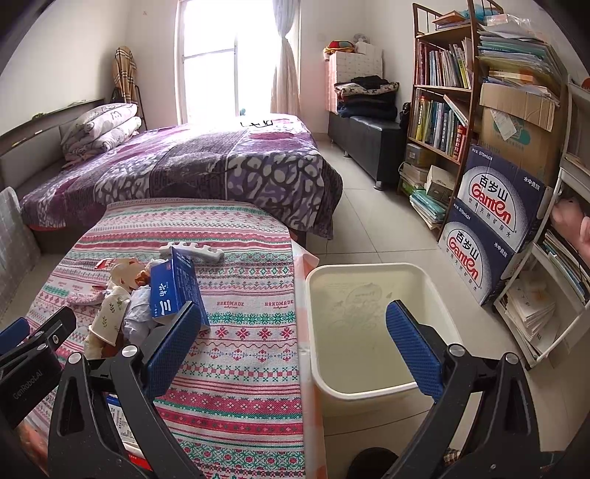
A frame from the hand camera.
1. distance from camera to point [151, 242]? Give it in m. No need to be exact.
0.42 metres.
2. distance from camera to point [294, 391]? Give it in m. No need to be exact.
0.21 metres.
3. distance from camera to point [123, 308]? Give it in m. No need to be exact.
0.23 metres.
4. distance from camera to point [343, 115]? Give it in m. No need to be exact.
1.61 metres.
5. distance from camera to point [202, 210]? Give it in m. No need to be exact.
0.52 metres.
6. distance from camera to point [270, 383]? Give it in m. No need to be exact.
0.22 metres.
